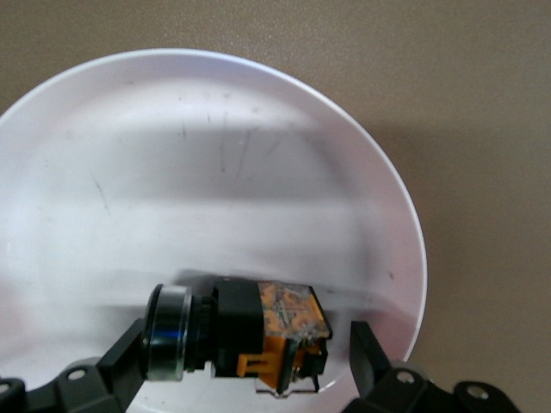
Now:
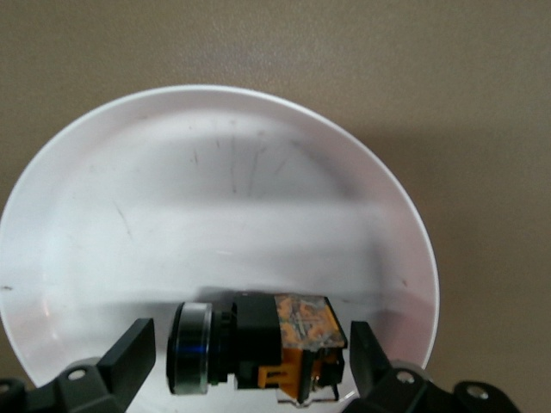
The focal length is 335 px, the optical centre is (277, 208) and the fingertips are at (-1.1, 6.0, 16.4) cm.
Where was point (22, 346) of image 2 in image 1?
out of view
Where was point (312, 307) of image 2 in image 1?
[296, 296]
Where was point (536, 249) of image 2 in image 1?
[522, 249]
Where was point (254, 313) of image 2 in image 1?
[237, 299]
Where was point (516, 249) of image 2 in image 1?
[504, 248]
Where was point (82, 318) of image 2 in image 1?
[50, 297]
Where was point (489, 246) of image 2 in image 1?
[478, 244]
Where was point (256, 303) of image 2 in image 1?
[238, 289]
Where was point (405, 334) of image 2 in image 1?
[388, 328]
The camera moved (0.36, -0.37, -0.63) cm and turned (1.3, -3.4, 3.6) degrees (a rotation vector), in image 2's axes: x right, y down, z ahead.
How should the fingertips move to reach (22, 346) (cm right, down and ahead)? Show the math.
In image 1: out of view, so can't triangulate
Depth by eye: about 14.8 cm
Right of the camera: about -11.4 cm
Down from the camera: about 6.2 cm
From the fingertips = (right, down, depth) - fingertips = (-11.4, 6.2, 14.8) - (-1.1, 6.0, 16.4) = (-10.3, 0.2, -1.6) cm
Would the fingertips close on that exact spot? no
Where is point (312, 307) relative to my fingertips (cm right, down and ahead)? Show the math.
In image 1: (296, 296)
Lens distortion: small
Corrected for the turn = (296, 296) rotated by (-1.3, 3.4, -3.6) degrees = (322, 303)
Shift in x = 322 - 312 = 10 px
Pixels from centre = 322 - 277 = 45 px
Depth = (focal length * move right - pixels from centre * move ahead) / shift = (335 * 0.36 - 45 * (-0.63)) / 10 = (120.6 - (-28.35)) / 10 = 148.95 / 10 = 14.9 cm
Right of the camera = (x - centre x) * depth / focal length = (312 - 277) * 14.9 / 335 = 1.6 cm
Down from the camera = (y - centre y) * depth / focal length = (307 - 208) * 14.9 / 335 = 4.4 cm
From the fingertips = (right, down, depth) - fingertips = (1.6, 4.4, 14.9) - (-1.1, 6.0, 16.4) = (2.7, -1.6, -1.5) cm
Would the fingertips close on that exact spot? maybe
